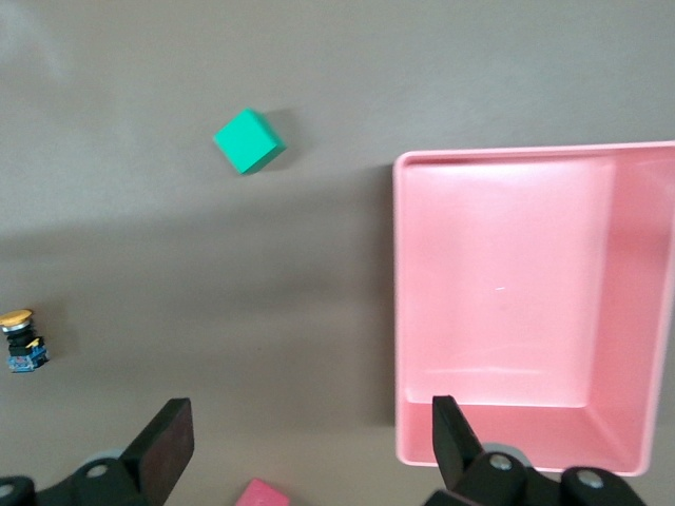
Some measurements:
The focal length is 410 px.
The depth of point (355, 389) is 525 millimetres.
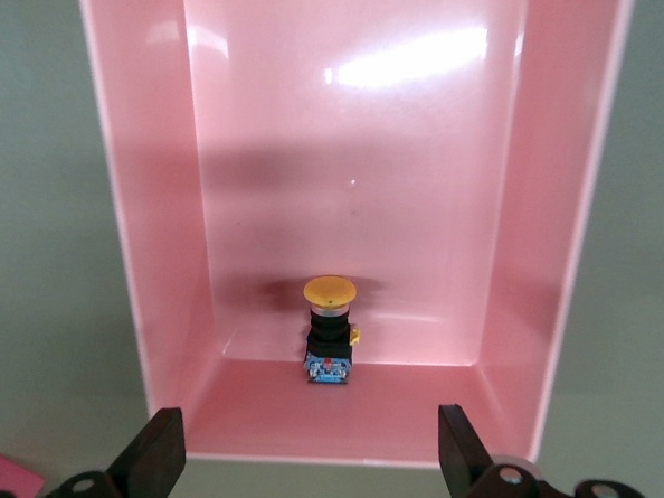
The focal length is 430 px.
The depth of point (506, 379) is 299 millimetres.
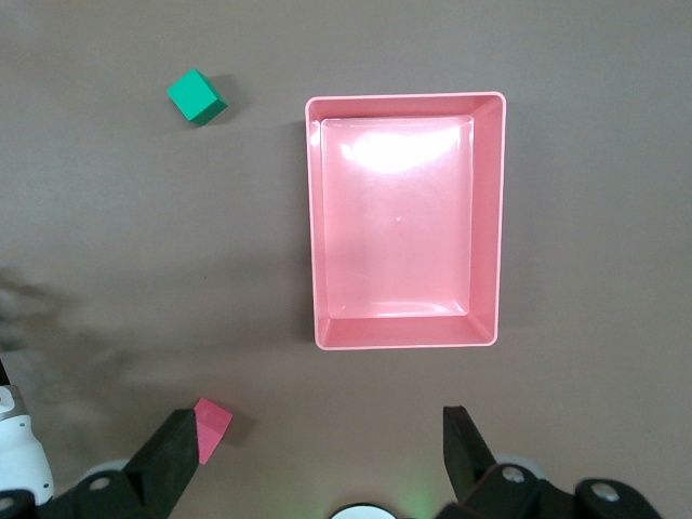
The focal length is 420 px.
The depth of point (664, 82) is 578 millimetres.
